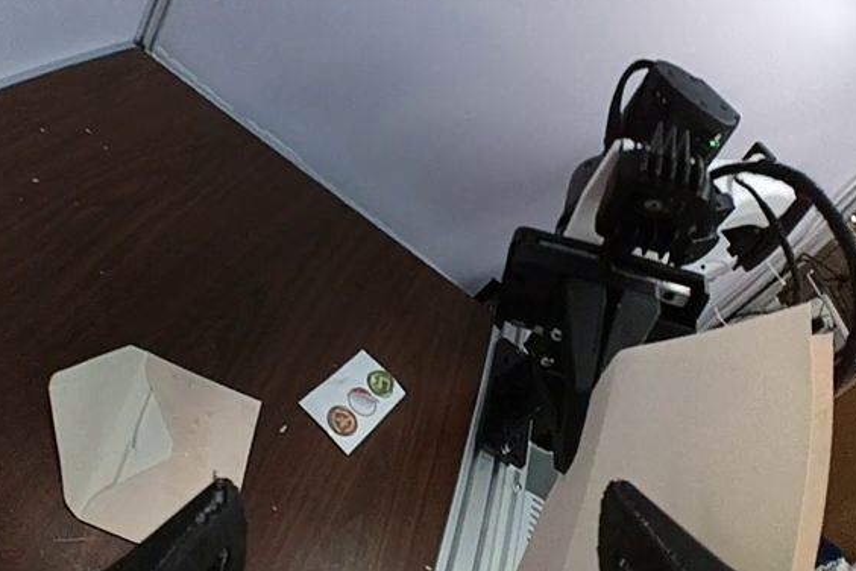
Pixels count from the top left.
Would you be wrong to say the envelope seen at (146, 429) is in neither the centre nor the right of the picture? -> No
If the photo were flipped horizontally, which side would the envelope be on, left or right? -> Right
